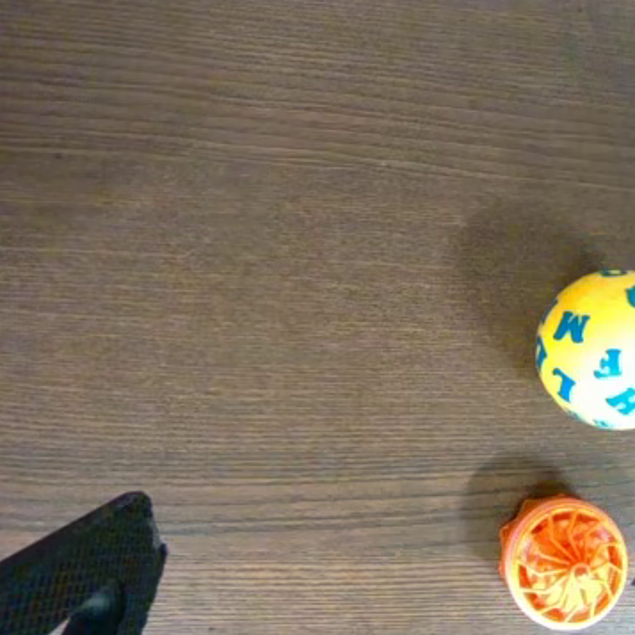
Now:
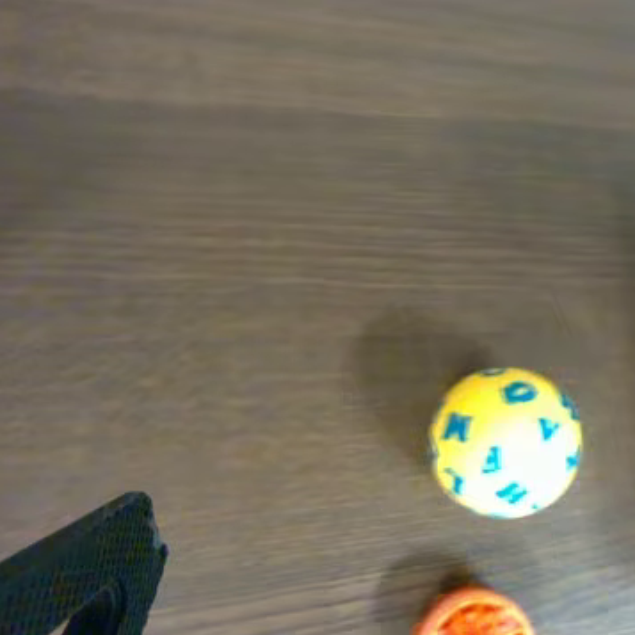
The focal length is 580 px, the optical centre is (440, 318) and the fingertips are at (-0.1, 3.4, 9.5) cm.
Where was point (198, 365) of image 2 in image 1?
[299, 243]
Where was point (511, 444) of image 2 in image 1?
[632, 348]
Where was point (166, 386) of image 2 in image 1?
[266, 262]
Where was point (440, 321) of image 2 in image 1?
[553, 218]
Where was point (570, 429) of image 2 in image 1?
out of view
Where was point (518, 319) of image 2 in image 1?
out of view
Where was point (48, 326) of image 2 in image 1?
[154, 193]
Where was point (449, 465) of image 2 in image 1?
[558, 365]
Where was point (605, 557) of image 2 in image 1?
out of view
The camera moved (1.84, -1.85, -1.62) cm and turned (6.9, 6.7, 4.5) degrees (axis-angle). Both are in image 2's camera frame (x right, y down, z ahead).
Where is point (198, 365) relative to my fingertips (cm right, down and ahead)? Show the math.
Match in image 1: (299, 243)
Lens distortion: small
Without the rotation = (299, 243) rotated by (-6.9, -6.7, -4.5) degrees = (223, 326)
Shift in y = 326 - 365 = -39 px
Pixels from centre = 326 - 318 = 8 px
Depth = (focal length × move down - pixels from centre × move ahead) / shift = (580 × (-1.85) - 8 × (-1.62)) / (-39) = (-1073 - (-12.96)) / (-39) = -1060.04 / (-39) = 27.2 cm
Right of the camera = (x - centre x) × depth / focal length = (198 - 440) × 27.2 / 580 = -11.3 cm
Down from the camera = (y - centre y) × depth / focal length = (365 - 318) × 27.2 / 580 = 2.2 cm
From the fingertips = (right, down, depth) - fingertips = (-11.3, 2.2, 27.2) - (-0.1, 3.4, 9.5) = (-11.2, -1.2, 17.7) cm
Between the fingers? no
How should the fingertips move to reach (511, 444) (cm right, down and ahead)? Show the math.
Match in image 1: (632, 348)
Lens distortion: small
Without the rotation = (632, 348) rotated by (-6.9, -6.7, -4.5) degrees = (565, 404)
Shift in x = 565 - 511 = 54 px
Pixels from centre = 565 - 440 = 125 px
Depth = (focal length × move right - pixels from centre × move ahead) / shift = (580 × 1.84 - 125 × (-1.62)) / 54 = (1067.2 - (-202.5)) / 54 = 1269.7 / 54 = 23.5 cm
Right of the camera = (x - centre x) × depth / focal length = (511 - 440) × 23.5 / 580 = 2.9 cm
Down from the camera = (y - centre y) × depth / focal length = (444 - 318) × 23.5 / 580 = 5.1 cm
From the fingertips = (right, down, depth) - fingertips = (2.9, 5.1, 23.5) - (-0.1, 3.4, 9.5) = (3.0, 1.7, 14.0) cm
Between the fingers? no
